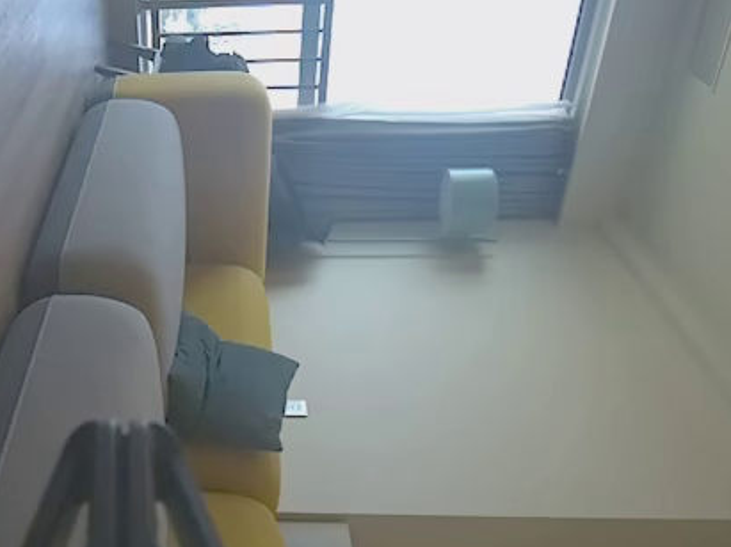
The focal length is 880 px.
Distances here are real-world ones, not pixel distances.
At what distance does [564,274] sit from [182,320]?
185.8 cm

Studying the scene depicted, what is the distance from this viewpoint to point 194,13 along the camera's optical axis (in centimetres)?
347.1

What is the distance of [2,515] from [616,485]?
1955 mm

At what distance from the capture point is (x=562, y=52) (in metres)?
3.890

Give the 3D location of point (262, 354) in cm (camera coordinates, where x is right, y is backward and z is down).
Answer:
(-27.7, -237.8, 21.8)

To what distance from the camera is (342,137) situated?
12.106 feet

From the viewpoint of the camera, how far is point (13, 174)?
5.919ft

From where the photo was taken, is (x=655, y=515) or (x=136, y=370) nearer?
(x=136, y=370)

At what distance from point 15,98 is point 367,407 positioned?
148.6 cm

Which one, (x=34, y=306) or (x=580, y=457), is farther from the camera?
(x=580, y=457)

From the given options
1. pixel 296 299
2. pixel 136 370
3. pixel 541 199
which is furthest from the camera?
pixel 541 199

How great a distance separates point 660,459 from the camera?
2.824 metres

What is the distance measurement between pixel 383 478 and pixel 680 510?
2.679ft

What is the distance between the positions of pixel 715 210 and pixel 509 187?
0.814 meters

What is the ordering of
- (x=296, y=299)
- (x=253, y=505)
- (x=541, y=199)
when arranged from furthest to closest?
(x=541, y=199), (x=296, y=299), (x=253, y=505)

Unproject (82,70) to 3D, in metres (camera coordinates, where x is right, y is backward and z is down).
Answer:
(-0.848, -2.591, -0.627)

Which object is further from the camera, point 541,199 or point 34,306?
point 541,199

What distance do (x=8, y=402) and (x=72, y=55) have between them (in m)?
1.377

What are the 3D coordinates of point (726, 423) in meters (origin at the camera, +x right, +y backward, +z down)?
(1.089, -3.001, 0.473)

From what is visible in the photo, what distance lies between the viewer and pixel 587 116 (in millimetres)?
3828

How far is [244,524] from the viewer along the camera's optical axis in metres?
2.001

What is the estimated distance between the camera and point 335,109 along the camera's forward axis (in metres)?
3.736

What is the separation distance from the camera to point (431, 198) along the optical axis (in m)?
3.892
